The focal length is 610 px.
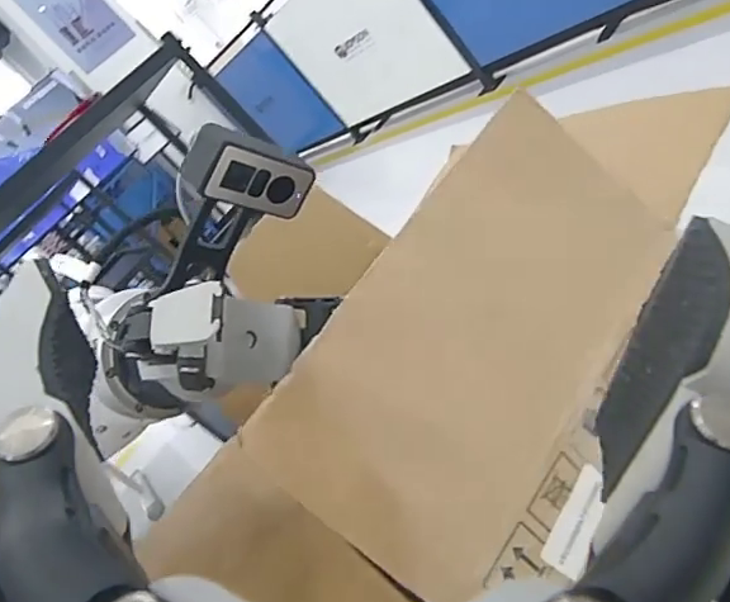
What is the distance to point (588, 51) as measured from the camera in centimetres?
272.3

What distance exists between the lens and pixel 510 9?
9.367 ft

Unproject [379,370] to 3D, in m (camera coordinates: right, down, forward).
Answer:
(0.005, 0.035, 0.306)

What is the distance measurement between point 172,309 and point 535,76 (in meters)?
3.079

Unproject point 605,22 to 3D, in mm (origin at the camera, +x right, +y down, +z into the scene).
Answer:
(1086, -1238, 2585)

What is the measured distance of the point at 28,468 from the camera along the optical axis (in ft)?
0.268

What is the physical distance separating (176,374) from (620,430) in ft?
0.778

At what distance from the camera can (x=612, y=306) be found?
322 mm

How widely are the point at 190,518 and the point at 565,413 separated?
1.014 feet

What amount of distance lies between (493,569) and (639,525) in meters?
0.239

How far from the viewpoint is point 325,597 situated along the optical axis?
1.100 ft

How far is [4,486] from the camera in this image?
0.080m

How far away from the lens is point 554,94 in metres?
2.621

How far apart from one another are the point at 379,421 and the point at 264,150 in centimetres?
15.8

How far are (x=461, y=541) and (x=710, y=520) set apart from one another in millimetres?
237

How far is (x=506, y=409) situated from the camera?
30.4 centimetres

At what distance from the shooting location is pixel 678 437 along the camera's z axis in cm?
7.5

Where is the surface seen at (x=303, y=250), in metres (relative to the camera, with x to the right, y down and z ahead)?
(-0.065, -0.046, 0.615)
